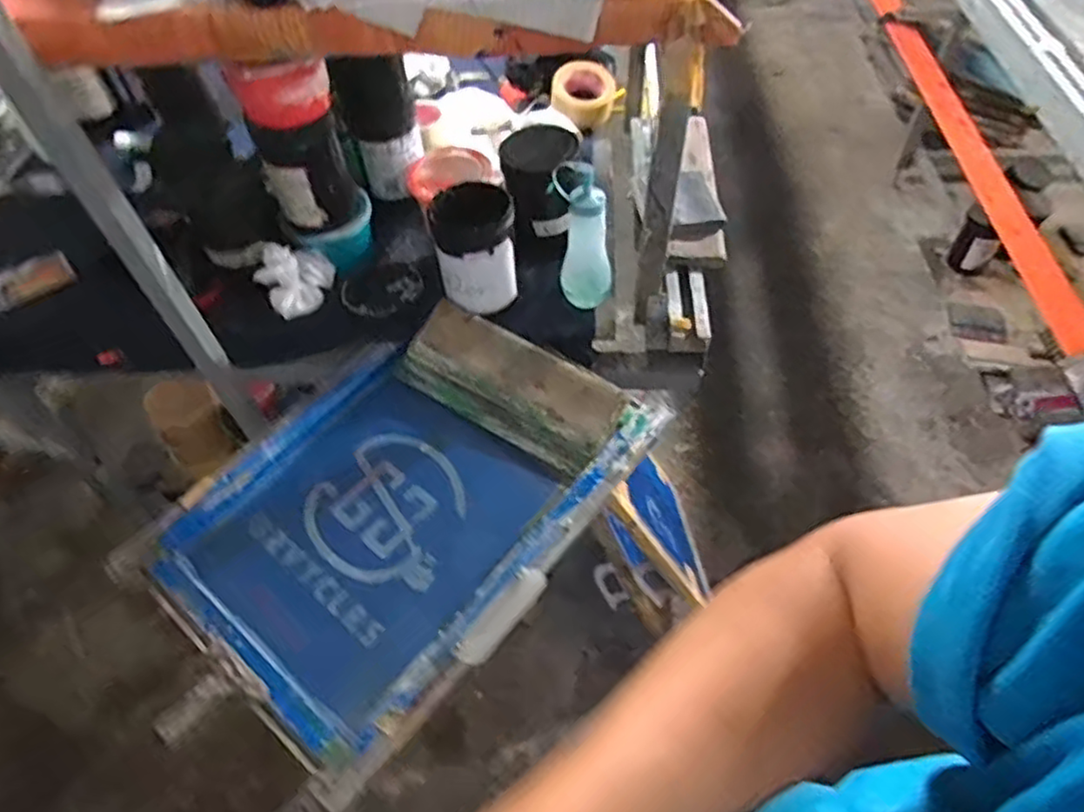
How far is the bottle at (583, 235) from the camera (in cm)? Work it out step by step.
Edge pixels: (577, 161), (588, 310)
True span ≈ 19.3 cm
Span in pixels = √((588 − 577)² + (310 − 161)²) = 149 px
Focal length ≈ 680 px
Depth = focal length × true span ÷ span in pixels = 680 × 19.3 ÷ 149 = 88.1 cm
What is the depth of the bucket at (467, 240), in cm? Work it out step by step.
Edge pixels: (470, 181), (478, 315)
True span ≈ 17.8 cm
Span in pixels = √((478 − 470)² + (315 − 181)²) = 134 px
Depth = focal length × true span ÷ span in pixels = 680 × 17.8 ÷ 134 = 90.3 cm
